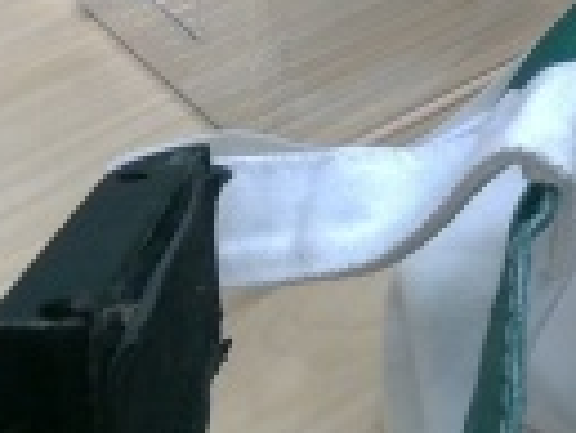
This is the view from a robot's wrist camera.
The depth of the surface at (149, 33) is 0.369 m.
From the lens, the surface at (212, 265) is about 0.099 m away.
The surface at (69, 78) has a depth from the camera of 0.374 m.
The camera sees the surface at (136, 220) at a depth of 0.086 m.
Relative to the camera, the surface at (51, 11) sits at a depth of 0.411 m.
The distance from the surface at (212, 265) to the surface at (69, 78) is 0.290 m.
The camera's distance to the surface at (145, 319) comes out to 0.077 m.
